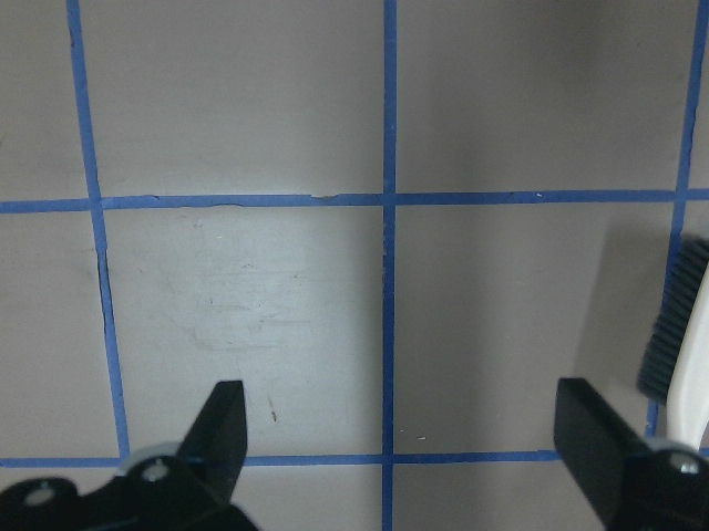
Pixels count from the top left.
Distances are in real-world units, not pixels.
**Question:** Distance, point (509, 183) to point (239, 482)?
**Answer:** ~35.9 centimeters

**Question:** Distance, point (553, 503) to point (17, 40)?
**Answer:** ~60.2 centimeters

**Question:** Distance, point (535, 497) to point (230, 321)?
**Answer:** ~32.4 centimeters

